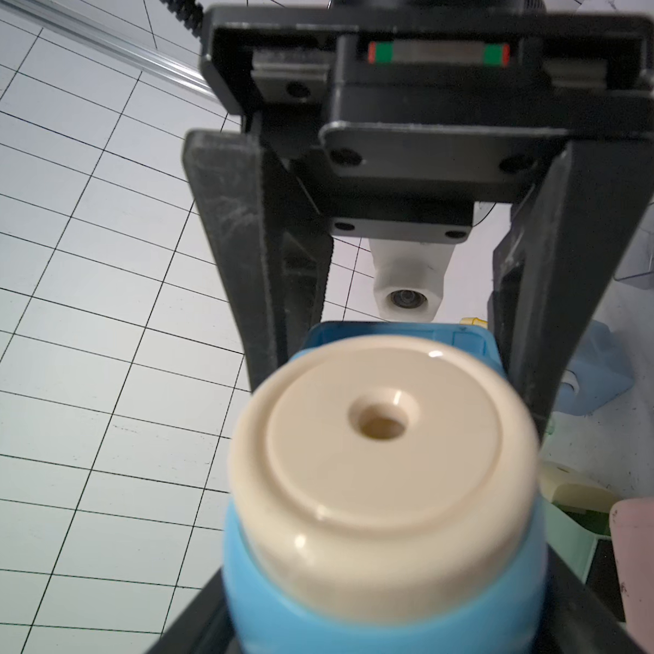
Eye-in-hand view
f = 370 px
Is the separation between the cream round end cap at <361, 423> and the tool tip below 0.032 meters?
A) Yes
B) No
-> B) No
